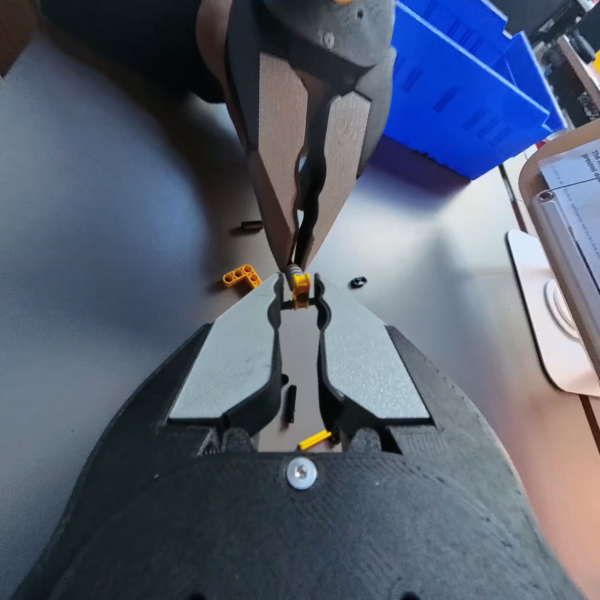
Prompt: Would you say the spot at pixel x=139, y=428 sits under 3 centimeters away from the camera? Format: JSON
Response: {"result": false}

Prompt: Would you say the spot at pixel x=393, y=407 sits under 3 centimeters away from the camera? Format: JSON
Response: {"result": false}

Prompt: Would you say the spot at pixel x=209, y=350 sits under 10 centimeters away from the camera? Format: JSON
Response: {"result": true}

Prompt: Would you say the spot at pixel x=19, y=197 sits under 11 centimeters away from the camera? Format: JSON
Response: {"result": false}

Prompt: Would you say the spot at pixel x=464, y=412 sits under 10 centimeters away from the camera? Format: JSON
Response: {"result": true}

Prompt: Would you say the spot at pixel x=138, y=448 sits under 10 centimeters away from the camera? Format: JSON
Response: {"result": true}

